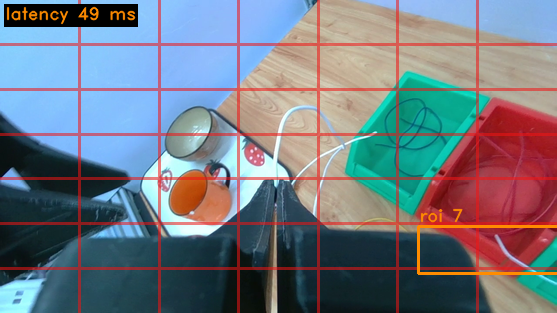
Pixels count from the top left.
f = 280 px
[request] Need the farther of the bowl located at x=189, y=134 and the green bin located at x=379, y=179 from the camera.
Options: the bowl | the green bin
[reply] the bowl
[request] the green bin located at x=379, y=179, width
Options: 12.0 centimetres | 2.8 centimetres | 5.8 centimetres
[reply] 12.0 centimetres
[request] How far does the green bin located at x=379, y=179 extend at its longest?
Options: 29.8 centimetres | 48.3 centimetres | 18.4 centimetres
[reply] 18.4 centimetres
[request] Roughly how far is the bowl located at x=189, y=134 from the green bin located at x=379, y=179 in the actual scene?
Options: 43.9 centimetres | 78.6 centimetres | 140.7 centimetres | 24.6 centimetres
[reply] 43.9 centimetres
